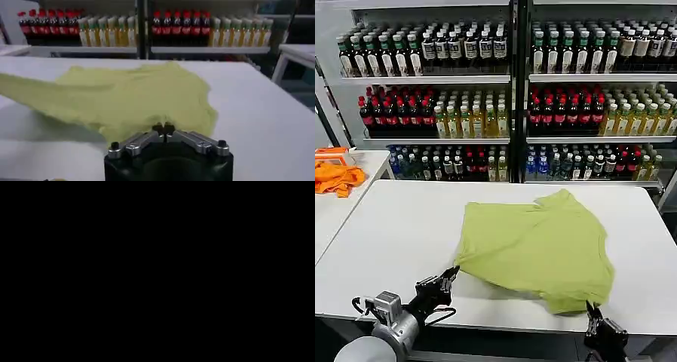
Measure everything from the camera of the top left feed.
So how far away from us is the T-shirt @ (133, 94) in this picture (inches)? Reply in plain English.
The T-shirt @ (133, 94) lies at roughly 18.6in from the camera.

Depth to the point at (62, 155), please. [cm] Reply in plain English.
The estimated depth of the point at (62, 155) from the camera is 28.1cm.

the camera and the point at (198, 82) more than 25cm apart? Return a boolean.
True

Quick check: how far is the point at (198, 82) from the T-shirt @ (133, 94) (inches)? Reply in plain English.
A straight line from the point at (198, 82) to the T-shirt @ (133, 94) would be 8.5in long.

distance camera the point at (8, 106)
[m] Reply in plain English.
Along the camera's viewing axis, the point at (8, 106) is 0.408m out.

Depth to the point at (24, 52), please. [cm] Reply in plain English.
In this image, the depth of the point at (24, 52) is roughly 95.2cm.

